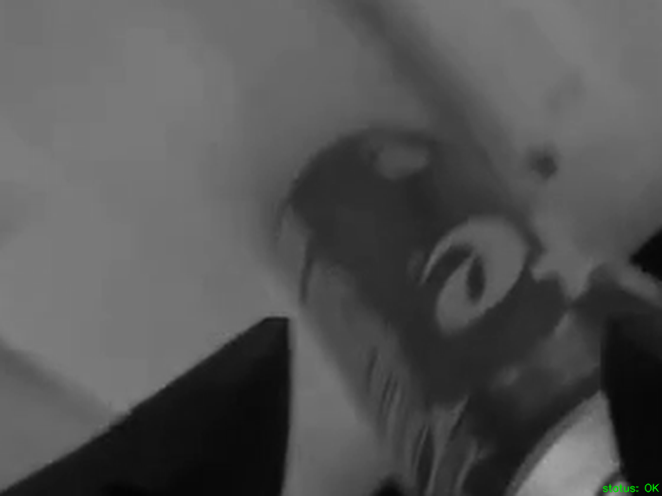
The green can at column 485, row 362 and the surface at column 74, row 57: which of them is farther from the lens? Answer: surface at column 74, row 57
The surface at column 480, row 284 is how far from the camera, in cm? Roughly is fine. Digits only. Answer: 15
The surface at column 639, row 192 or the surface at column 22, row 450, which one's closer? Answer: surface at column 22, row 450
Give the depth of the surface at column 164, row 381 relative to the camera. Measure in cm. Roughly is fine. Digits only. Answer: 24
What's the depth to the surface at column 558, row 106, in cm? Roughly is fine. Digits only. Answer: 24
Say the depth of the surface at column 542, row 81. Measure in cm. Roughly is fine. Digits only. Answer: 24
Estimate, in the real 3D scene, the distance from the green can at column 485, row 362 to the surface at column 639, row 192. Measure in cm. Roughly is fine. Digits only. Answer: 16
